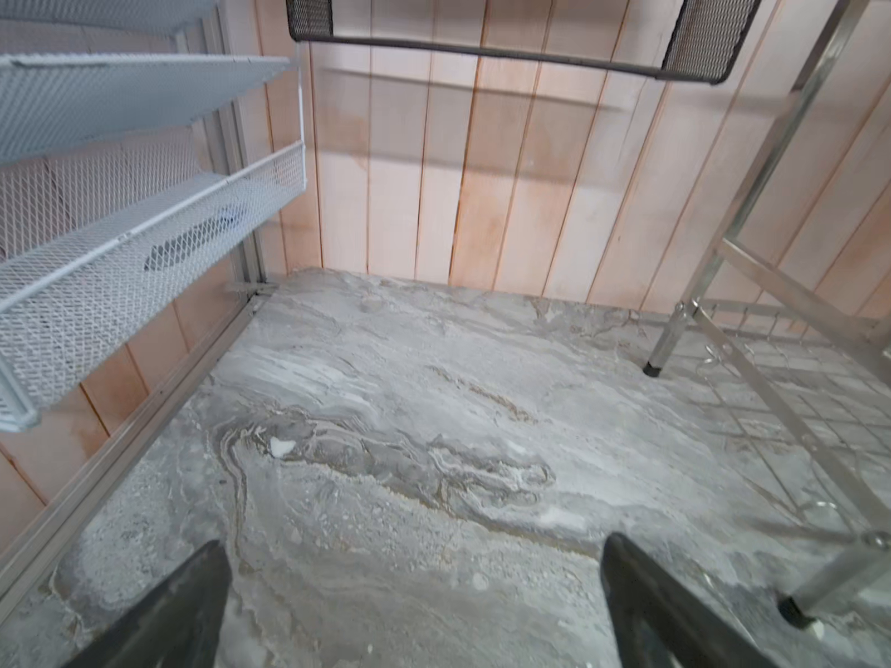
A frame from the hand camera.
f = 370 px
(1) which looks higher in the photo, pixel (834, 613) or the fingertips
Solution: the fingertips
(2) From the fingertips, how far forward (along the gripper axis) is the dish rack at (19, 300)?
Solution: ~6.6 cm
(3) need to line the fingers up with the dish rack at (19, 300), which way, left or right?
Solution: left
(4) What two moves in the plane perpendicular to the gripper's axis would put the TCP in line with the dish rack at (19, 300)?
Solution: 14.5 cm to the left, 3.9 cm up
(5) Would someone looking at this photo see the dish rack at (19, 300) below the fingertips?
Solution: no
